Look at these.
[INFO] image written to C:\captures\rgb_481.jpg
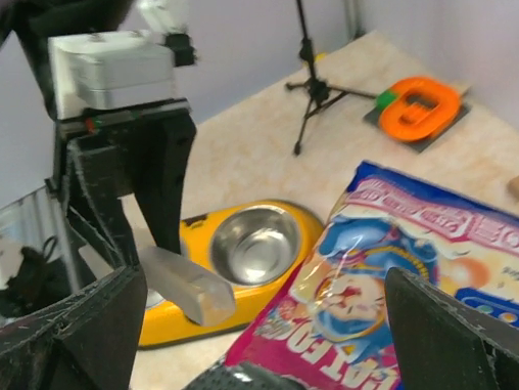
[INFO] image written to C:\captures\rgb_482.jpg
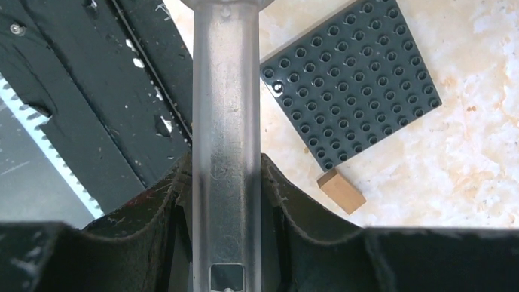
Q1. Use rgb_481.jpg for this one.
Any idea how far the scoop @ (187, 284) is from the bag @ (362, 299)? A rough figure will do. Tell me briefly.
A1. Best guess: 8 in.

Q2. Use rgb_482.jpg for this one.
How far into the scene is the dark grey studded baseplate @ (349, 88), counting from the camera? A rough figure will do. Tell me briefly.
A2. 12 in or so.

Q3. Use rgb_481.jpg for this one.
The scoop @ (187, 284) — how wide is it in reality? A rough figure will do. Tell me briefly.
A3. 1 in wide.

